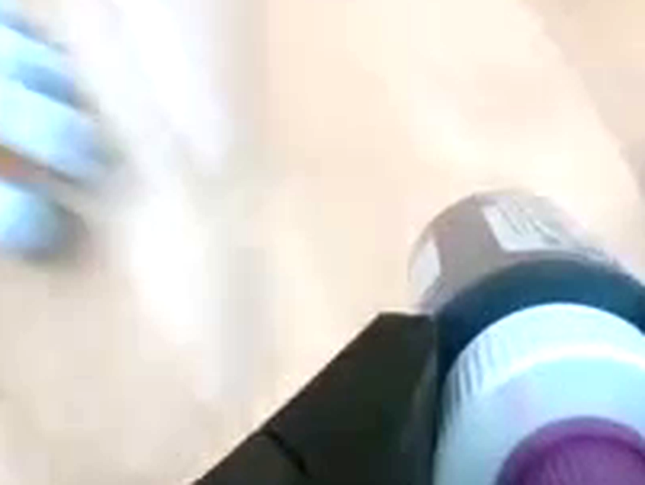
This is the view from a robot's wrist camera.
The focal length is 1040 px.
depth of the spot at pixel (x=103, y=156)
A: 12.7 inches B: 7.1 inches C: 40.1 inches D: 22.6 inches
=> A
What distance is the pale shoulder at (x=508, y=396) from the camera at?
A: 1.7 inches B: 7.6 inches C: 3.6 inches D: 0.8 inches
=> C
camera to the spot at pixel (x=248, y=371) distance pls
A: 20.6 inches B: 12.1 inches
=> B
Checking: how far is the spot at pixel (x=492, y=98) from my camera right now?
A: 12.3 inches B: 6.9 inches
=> A
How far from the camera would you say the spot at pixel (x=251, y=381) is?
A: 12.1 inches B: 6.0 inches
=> A
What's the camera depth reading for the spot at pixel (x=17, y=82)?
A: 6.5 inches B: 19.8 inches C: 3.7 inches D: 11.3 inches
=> D
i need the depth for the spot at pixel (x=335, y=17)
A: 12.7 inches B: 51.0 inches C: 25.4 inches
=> A
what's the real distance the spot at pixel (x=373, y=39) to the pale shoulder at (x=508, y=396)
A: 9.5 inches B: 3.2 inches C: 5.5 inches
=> A
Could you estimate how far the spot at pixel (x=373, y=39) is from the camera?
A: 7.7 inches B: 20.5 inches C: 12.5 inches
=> C
